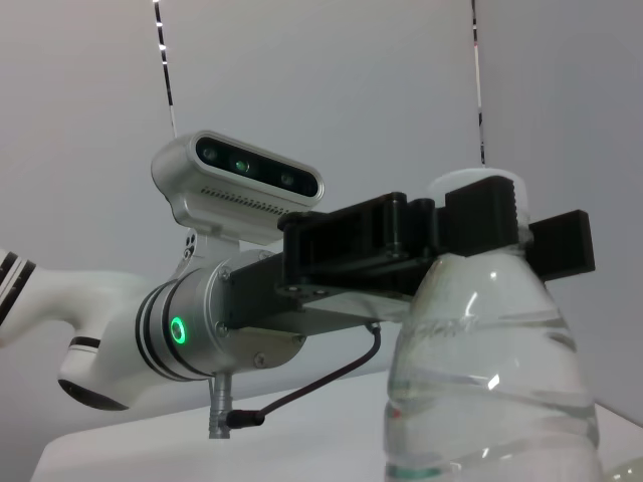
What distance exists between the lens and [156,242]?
2.480 ft

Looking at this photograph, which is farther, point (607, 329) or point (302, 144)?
point (302, 144)

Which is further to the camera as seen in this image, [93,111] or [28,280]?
[93,111]

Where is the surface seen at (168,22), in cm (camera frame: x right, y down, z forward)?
(-18.9, -26.0, 72.5)

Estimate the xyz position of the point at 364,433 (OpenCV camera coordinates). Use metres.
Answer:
(0.039, 0.208, 0.664)

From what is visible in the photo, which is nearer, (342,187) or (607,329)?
(607,329)

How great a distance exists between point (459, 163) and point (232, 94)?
0.319 meters

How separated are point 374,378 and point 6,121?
21.65 inches

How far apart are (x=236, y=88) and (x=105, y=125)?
0.161 m

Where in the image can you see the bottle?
[492, 393]

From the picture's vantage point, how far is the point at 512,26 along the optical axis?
734mm

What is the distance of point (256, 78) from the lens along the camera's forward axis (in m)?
0.759

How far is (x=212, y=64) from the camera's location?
2.443 feet

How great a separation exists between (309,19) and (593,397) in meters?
0.558

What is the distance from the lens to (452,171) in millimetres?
836

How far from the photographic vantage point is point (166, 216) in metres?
0.756

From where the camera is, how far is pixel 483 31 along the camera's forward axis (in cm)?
79.9

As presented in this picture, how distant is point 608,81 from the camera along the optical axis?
23.33 inches
